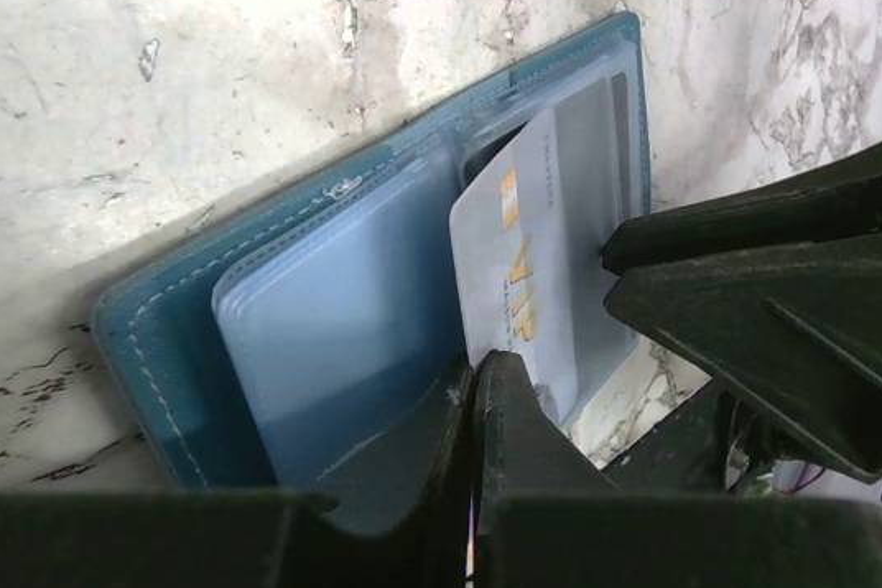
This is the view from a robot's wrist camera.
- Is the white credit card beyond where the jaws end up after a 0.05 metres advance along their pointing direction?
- nope
